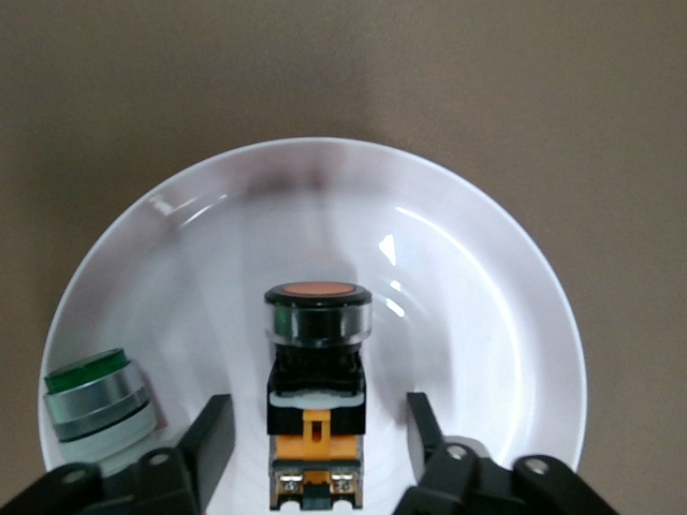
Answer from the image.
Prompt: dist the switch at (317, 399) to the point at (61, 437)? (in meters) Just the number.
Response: 0.080

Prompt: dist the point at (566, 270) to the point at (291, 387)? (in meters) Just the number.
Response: 0.113

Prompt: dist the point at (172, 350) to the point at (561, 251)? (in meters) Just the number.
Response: 0.149

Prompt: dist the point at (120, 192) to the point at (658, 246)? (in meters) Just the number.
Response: 0.203

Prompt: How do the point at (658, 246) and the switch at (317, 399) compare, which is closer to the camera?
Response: switch at (317, 399)

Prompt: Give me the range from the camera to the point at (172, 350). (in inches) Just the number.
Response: 5.8

